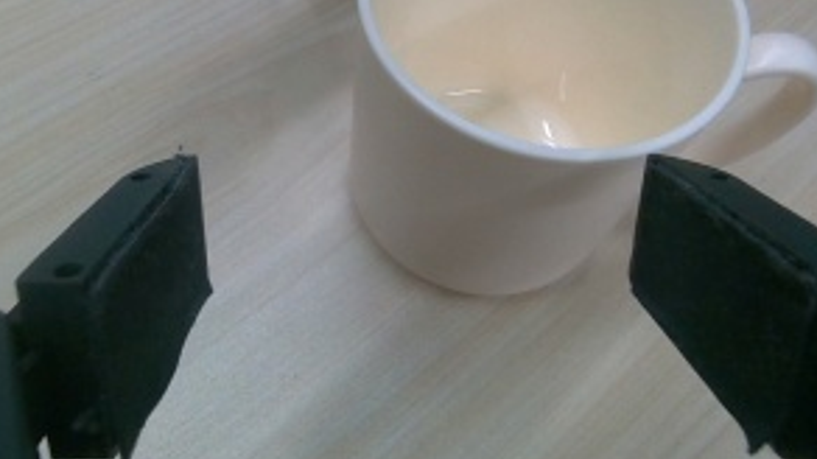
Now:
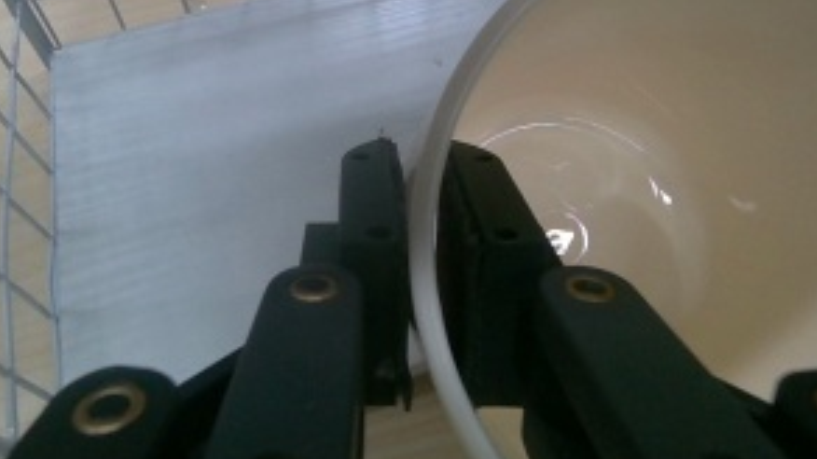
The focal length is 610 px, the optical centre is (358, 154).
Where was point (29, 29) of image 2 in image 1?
out of view
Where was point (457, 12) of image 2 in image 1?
out of view
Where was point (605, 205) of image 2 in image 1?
out of view
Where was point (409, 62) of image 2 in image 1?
out of view
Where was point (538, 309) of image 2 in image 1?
on the gripper
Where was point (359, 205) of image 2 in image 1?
on the gripper
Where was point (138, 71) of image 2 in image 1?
out of view
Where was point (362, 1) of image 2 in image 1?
out of view
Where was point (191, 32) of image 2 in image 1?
out of view
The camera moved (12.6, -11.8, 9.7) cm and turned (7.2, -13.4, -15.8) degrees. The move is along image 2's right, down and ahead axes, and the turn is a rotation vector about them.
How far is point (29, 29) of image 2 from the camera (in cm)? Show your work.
Same point in image 1: out of view, so can't triangulate
Depth: about 22.1 cm
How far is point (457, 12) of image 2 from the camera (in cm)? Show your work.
Same point in image 1: out of view, so can't triangulate
Depth: about 23.3 cm
